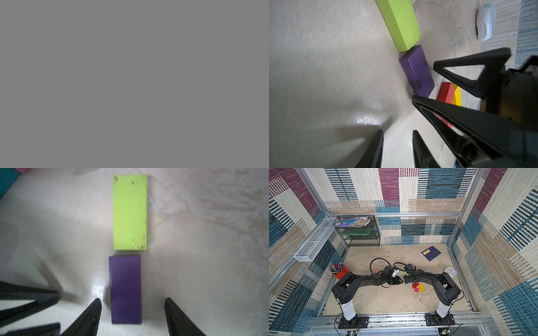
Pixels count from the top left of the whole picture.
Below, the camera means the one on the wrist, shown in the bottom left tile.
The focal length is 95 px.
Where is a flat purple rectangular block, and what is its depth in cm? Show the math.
Position in the image: (125, 288)
Opposite edges: (124, 255), (126, 323)
Size in the image = √((126 − 124)² + (323 − 255)²) = 68 px
Physical size ≈ 6.1 cm
Depth = focal length × physical size / size in the image = 95 × 6.1 / 68 = 8.5 cm
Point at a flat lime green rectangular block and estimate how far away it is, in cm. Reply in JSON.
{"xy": [130, 211], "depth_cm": 8.3}
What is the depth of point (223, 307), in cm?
9.8
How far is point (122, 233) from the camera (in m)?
0.09
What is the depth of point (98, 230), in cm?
10.2
